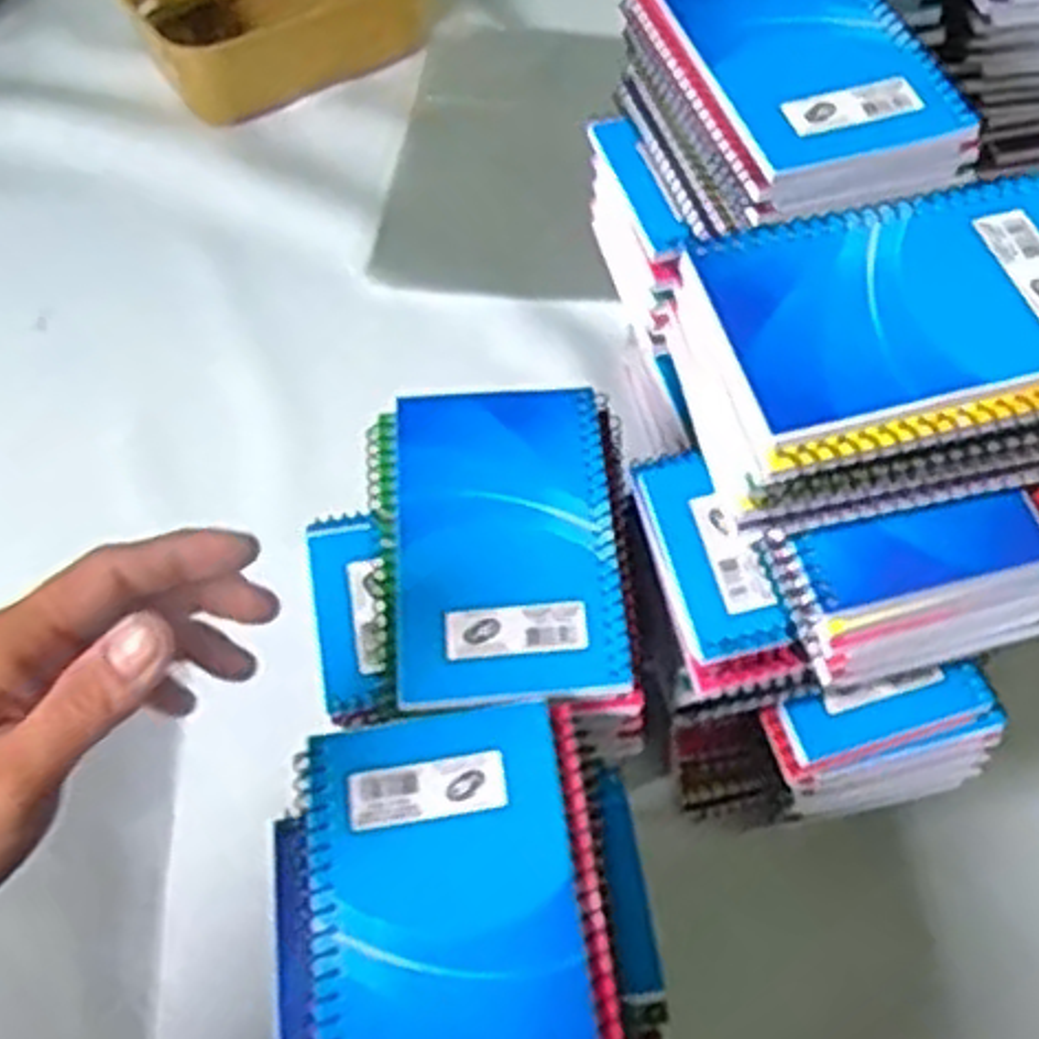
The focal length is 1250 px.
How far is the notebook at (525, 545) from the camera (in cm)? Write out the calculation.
Endpoints: (589, 388), (589, 729)
Real size: about 12.9 cm
Apparent size = 729 - 388 = 341 px
Depth = focal length * real size / apparent size = 1250 * 12.9 / 341 = 47.3 cm
